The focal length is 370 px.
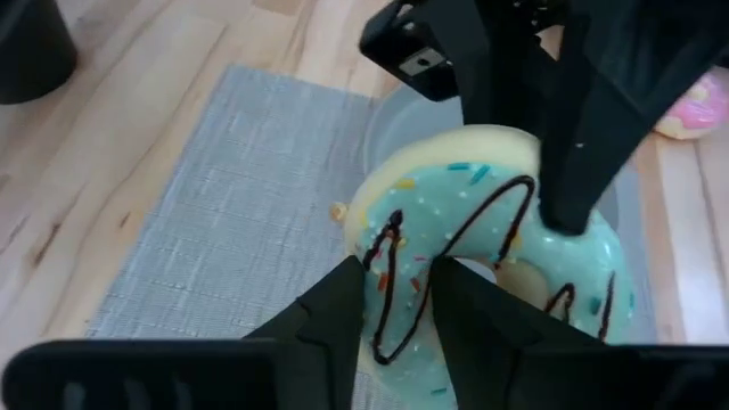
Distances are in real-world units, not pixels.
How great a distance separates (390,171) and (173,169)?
21.9cm

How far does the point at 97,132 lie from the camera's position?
26.4 centimetres

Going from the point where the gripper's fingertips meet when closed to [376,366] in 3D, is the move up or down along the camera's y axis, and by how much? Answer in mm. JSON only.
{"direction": "down", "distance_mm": 25}

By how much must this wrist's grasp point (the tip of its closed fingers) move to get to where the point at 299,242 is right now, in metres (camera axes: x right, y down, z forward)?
(-0.056, 0.003, 0.141)

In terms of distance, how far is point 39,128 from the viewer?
259mm

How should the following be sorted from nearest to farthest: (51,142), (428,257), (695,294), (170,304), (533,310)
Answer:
(533,310) → (428,257) → (170,304) → (51,142) → (695,294)

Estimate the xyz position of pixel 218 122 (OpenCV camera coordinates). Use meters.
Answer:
(-0.114, -0.066, 0.282)

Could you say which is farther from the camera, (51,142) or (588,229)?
(51,142)

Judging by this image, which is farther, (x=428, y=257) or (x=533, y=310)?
(x=428, y=257)

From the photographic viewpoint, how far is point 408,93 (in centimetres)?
30.8

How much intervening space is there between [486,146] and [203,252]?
0.674 ft

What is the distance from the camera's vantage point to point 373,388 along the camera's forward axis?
0.219m

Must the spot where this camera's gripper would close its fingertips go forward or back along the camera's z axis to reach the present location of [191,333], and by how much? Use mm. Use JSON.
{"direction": "forward", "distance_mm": 107}

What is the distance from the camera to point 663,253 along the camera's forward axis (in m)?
0.289

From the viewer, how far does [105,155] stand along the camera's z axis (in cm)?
25.7

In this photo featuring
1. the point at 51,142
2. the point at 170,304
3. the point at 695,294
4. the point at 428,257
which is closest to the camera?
the point at 428,257

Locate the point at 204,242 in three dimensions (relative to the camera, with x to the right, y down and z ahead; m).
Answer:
(-0.107, 0.022, 0.241)

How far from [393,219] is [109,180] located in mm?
241

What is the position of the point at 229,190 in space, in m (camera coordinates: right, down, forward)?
(-0.097, -0.013, 0.259)

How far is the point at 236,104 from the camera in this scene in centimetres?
29.1

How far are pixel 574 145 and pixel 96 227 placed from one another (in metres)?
0.270

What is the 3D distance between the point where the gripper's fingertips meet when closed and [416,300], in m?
0.013

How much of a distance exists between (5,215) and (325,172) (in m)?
0.205

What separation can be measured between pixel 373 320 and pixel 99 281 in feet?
0.673

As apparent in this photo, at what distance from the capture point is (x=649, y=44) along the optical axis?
3.36 inches

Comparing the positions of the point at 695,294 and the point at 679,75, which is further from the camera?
the point at 695,294

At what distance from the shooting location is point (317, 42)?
33.3 cm
